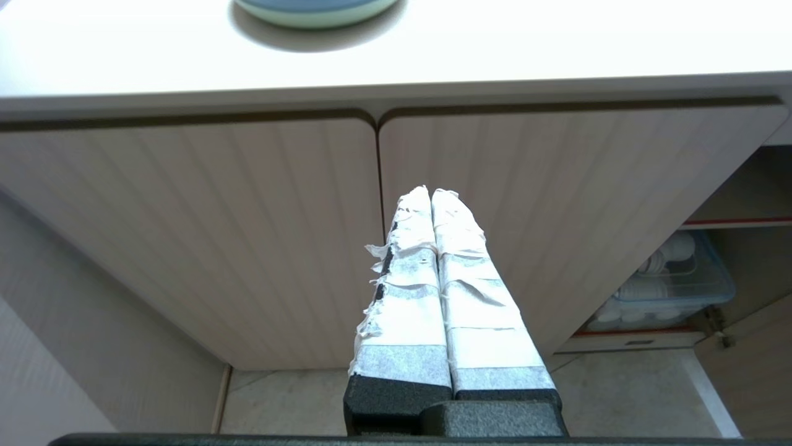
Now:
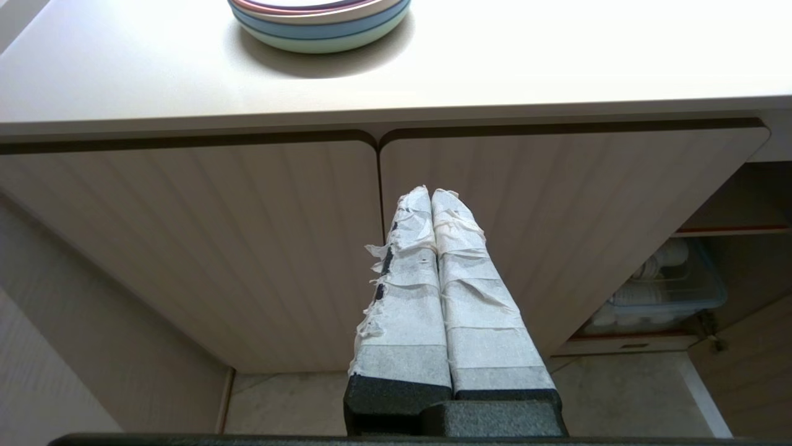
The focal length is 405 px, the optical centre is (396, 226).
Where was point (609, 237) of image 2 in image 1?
[617, 226]
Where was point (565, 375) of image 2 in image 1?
[568, 372]
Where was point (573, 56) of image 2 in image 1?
[580, 32]
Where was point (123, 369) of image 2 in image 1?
[116, 364]
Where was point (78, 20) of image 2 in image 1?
out of view
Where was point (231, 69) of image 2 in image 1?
[224, 46]
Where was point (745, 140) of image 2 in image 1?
[762, 121]
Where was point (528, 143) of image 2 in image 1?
[534, 123]
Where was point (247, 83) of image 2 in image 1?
[240, 60]
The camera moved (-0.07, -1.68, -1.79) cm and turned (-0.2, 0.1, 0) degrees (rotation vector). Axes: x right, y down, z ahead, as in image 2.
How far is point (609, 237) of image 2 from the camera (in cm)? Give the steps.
Same point in image 1: (617, 226)
Lens distortion: small
Without the rotation = (617, 226) rotated by (0.2, -0.1, 0) degrees = (616, 225)
Parallax in y = 225 − 237 = -12 px
Pixels from centre = 225 − 226 = -1 px
Depth = (focal length × move down − pixels from centre × move ahead) / parallax = (405 × (-1.68) − (-1) × (-1.79)) / (-12) = (-680.4 − 1.79) / (-12) = -682.19 / (-12) = 56.8 cm
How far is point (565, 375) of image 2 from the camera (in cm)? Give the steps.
Same point in image 1: (568, 372)
Lens distortion: small
Without the rotation = (568, 372) rotated by (0.2, -0.1, 0) degrees = (567, 370)
Parallax in y = 370 − 375 = -5 px, too small to triangulate
Estimated depth ≈ 112.5 cm
